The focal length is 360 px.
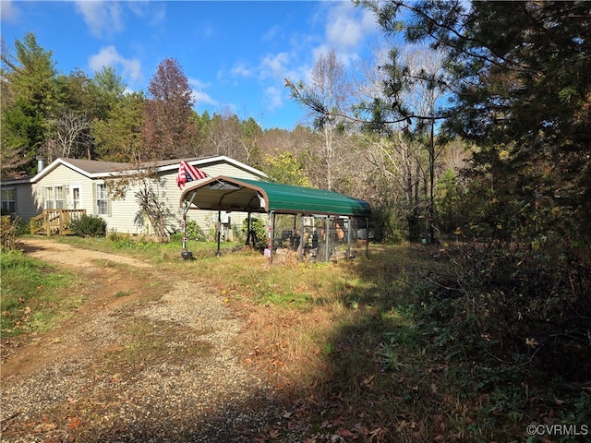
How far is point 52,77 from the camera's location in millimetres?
34406

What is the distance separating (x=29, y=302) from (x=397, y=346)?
6.41 meters

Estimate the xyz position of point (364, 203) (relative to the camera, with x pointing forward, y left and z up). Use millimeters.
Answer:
(12805, -2467, 646)

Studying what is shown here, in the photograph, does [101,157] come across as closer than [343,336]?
No

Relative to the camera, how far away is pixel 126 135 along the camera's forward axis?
35.3 m

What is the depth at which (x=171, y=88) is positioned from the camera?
111 feet

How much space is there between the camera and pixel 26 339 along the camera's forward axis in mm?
5062

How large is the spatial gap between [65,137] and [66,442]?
128 feet

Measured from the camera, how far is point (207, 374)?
3982 mm

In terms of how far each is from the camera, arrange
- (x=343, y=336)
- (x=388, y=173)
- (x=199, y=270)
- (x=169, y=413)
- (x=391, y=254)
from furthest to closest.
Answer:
(x=388, y=173), (x=391, y=254), (x=199, y=270), (x=343, y=336), (x=169, y=413)

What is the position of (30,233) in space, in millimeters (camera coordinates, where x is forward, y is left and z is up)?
(18234, 13511, -589)

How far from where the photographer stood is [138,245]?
1409cm

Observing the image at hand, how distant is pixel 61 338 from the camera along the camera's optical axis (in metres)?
5.09

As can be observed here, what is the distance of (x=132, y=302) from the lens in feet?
22.2

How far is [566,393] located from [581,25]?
122 inches

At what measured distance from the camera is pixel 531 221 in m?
4.01

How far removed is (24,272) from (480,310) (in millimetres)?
9174

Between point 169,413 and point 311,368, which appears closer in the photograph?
point 169,413

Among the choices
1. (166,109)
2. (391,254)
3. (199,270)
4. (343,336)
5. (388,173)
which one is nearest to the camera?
(343,336)

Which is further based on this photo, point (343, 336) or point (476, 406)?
point (343, 336)

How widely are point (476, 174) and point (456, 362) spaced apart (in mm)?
2788

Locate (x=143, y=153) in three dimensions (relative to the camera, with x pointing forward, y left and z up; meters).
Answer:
(30.34, 12.91, 5.77)

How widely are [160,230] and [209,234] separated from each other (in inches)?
90.8
